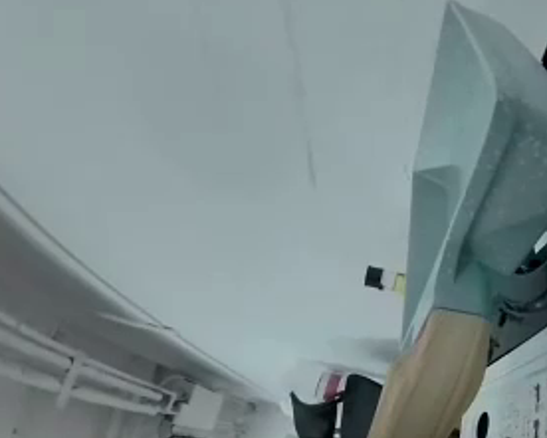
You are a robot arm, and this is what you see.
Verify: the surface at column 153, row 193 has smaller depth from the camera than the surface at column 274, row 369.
Yes.
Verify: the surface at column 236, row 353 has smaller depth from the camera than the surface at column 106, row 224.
No.
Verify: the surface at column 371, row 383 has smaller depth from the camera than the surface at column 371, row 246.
No.
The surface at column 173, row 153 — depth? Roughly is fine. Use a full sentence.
From where the picture was taken, the surface at column 173, row 153 is about 0.55 m away.
